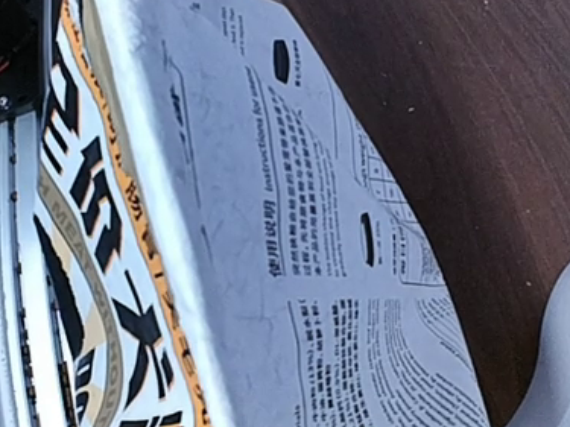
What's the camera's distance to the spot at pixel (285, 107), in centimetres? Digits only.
16.2
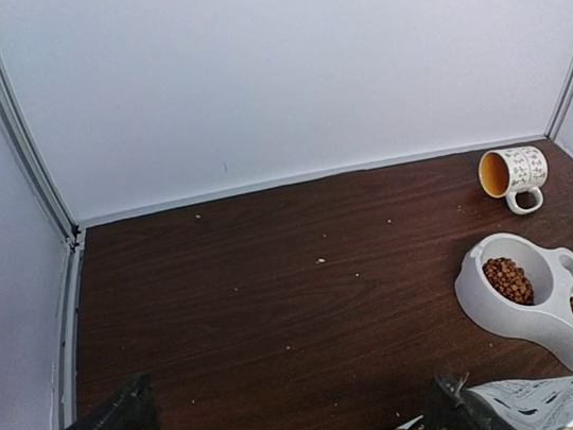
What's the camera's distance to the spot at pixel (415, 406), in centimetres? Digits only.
35.1
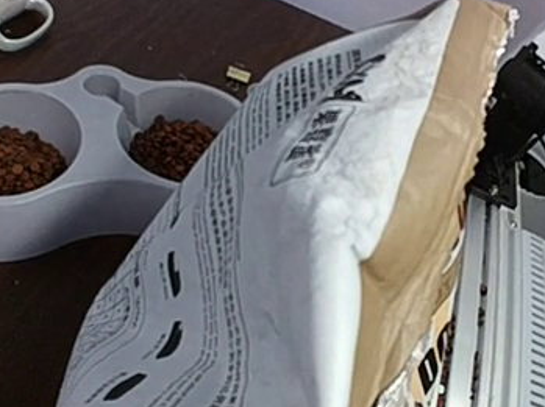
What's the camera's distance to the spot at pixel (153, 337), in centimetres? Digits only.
17.9
